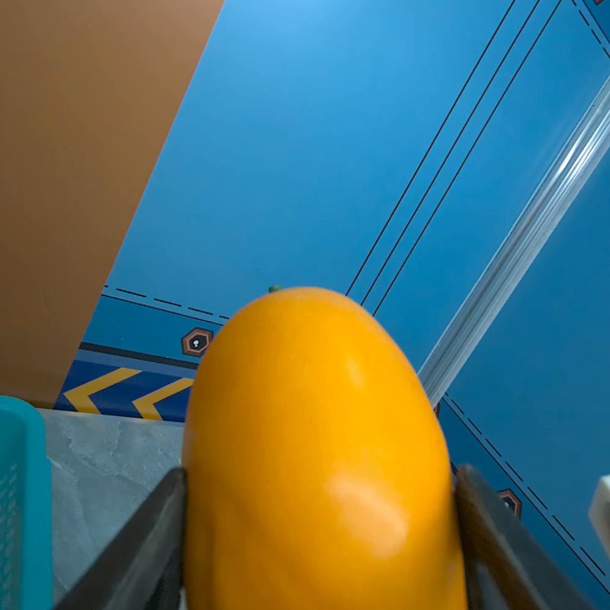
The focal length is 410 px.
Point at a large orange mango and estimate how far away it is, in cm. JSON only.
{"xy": [323, 536], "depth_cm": 7.1}
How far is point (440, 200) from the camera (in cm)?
63.6
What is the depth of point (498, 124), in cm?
61.8
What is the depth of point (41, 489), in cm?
30.1
